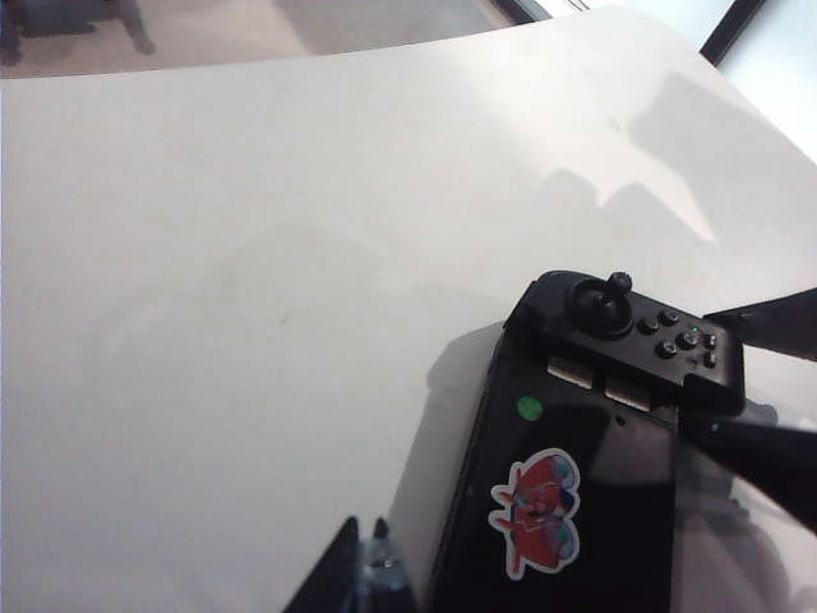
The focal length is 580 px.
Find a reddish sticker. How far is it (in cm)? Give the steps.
Location: (538, 498)
Edge pixels: (534, 455), (534, 568)
Size in pixels = 568 − 455 = 113 px
Physical size ≈ 4.0 cm
Depth = focal length × physical size / size in pixels = 580 × 4.0 / 113 = 20.5 cm
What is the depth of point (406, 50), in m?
0.396
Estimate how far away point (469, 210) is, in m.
0.326
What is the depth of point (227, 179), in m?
0.293
